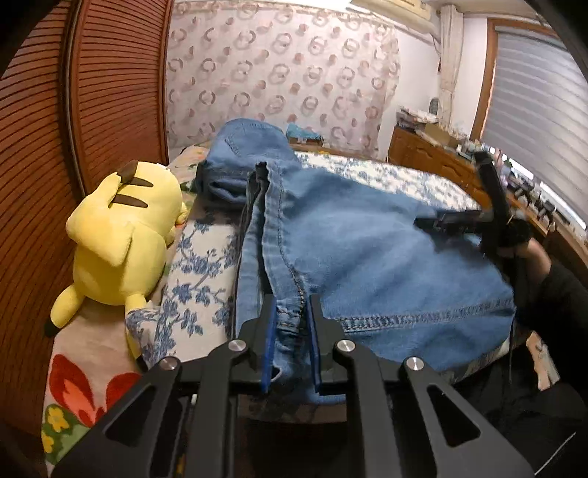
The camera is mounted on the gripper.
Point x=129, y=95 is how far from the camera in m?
Its depth is about 0.559 m.
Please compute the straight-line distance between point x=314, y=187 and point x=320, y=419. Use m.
approx 0.213 m
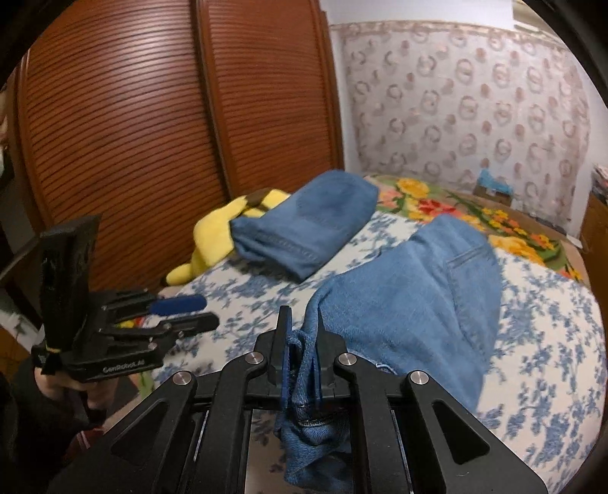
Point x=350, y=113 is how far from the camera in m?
Its depth is about 1.876 m.
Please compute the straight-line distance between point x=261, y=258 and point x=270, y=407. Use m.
approx 0.267 m
